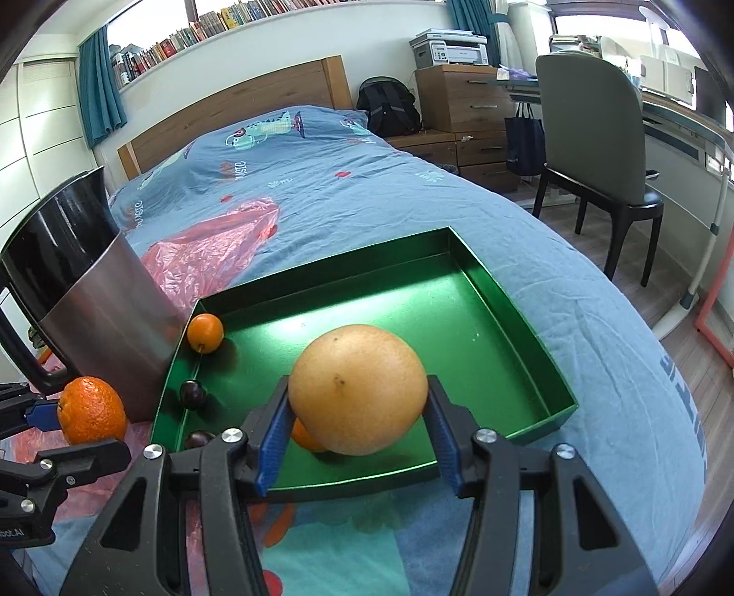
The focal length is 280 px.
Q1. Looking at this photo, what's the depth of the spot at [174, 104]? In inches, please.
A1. 44.5 inches

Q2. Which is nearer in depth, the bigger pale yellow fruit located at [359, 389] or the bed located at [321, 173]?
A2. the bigger pale yellow fruit

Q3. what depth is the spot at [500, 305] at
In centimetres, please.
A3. 20.4 centimetres

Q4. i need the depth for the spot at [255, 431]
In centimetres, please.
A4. 8.0 centimetres

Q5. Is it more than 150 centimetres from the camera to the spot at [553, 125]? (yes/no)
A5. no

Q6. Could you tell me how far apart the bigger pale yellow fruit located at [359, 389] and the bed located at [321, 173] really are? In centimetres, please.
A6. 72.9 centimetres

